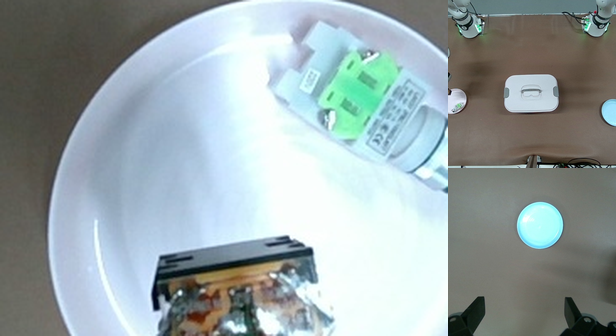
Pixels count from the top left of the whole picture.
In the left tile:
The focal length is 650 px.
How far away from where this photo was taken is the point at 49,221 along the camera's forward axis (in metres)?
0.247

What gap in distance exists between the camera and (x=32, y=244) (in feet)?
0.855

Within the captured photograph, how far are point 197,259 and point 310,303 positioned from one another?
1.05 inches

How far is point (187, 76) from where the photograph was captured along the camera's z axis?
0.817ft

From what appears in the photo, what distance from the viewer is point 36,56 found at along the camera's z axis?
25.1cm

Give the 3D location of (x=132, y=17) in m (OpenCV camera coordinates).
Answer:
(-0.035, -0.058, 0.251)

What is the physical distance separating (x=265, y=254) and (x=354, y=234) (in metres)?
0.131

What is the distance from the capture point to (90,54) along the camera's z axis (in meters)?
0.252

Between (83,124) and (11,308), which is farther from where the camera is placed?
(11,308)

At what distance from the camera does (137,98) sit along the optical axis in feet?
0.811

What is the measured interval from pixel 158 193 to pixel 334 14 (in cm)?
9.7

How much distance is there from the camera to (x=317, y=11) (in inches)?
9.50

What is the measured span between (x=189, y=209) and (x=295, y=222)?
0.043 m

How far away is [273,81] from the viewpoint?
0.824 feet

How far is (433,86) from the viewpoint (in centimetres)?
24.9

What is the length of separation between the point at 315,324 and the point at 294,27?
5.44 inches

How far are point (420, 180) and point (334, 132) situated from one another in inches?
1.70

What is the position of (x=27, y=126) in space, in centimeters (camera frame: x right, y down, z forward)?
(-7.4, -1.6, 25.5)

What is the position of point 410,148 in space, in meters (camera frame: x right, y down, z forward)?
(0.071, -0.007, 0.242)
